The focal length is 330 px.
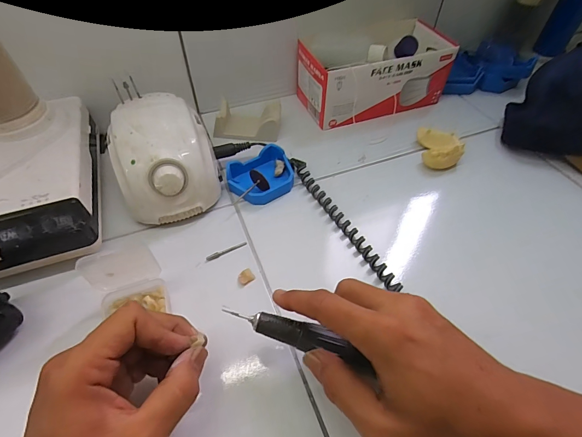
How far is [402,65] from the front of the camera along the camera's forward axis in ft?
1.462

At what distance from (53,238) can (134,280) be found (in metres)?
0.081

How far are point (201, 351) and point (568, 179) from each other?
478 mm

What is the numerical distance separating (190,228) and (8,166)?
18.7cm

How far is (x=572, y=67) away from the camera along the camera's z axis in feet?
1.375

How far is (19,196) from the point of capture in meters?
0.305

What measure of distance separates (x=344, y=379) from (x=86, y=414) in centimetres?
15.2

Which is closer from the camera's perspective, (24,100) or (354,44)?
(24,100)

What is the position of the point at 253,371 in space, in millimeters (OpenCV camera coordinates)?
(-31, 125, 273)

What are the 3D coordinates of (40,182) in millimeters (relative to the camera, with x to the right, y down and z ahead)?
(-239, -34, 318)

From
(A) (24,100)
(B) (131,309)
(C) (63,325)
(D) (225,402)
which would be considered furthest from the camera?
(A) (24,100)

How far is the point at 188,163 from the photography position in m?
0.345

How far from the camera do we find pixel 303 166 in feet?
1.352

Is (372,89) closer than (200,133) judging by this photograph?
No

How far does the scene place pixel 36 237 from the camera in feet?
0.974

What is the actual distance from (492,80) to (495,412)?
0.526 meters

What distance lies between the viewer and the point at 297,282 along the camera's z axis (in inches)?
13.21

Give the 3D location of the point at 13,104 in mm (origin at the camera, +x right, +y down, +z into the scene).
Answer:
(-274, -113, 330)

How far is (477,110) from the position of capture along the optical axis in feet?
1.699

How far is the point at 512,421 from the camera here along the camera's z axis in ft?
0.591

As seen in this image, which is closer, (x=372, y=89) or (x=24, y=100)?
(x=24, y=100)

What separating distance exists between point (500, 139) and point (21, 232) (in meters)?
0.570

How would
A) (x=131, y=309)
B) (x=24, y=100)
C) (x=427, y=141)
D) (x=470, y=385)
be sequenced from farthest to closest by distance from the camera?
(x=427, y=141), (x=24, y=100), (x=131, y=309), (x=470, y=385)
